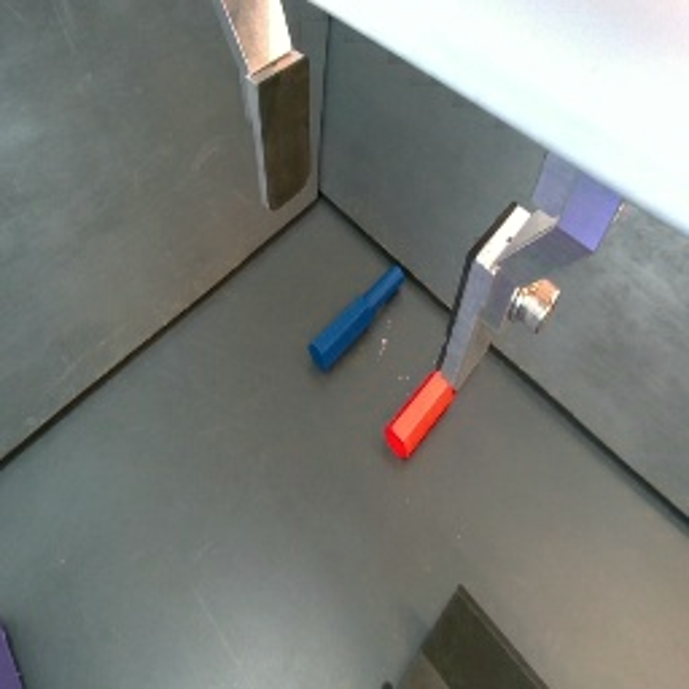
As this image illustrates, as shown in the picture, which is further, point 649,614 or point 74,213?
point 74,213

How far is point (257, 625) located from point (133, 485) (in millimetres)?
119

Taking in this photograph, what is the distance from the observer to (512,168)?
13.52 inches

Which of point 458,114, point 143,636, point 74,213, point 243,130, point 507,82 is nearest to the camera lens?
point 507,82

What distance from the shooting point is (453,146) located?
1.209 ft

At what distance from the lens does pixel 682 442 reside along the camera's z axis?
0.286 meters

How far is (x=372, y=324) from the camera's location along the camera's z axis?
370mm

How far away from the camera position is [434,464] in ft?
1.020

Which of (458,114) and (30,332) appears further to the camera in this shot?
(458,114)

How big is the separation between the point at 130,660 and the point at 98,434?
0.129 meters

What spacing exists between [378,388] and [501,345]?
0.106m

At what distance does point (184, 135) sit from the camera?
1.187 feet

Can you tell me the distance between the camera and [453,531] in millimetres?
288

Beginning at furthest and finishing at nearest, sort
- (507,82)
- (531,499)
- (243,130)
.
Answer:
(243,130) > (531,499) > (507,82)

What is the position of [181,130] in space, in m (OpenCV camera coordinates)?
(-0.133, -0.140, 0.360)

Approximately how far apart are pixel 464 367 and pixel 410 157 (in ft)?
0.968

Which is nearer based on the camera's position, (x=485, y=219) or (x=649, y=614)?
(x=649, y=614)

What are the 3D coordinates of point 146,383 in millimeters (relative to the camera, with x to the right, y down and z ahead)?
(-155, 22, 343)

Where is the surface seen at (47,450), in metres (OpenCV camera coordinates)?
(-0.219, 0.059, 0.316)

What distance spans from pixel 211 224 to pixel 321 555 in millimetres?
235

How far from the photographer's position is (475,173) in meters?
0.359

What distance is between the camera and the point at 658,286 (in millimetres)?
293

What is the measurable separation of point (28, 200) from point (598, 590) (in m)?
0.445
